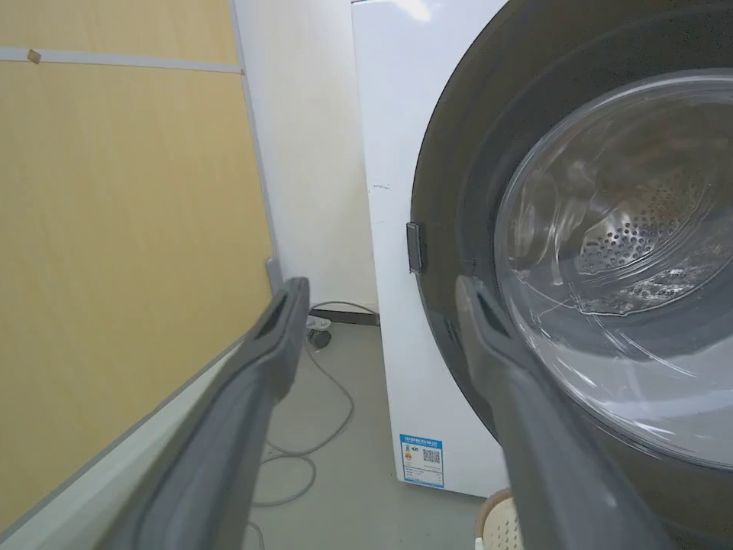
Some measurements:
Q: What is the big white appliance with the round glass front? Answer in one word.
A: Washer
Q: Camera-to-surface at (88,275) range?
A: As far as I can tell, the surface at (88,275) is 69 cm from the camera.
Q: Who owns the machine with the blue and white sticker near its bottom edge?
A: I can't tell from the photo who owns it.
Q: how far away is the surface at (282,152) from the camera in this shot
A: In camera coordinates, the surface at (282,152) has a depth of 103 cm.
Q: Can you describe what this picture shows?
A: A two-fingered gripper reaches toward a white front-loading machine with a round door, beside a pale yellow panel and a cable lying on a grey floor.
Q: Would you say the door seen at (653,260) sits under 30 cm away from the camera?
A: No.
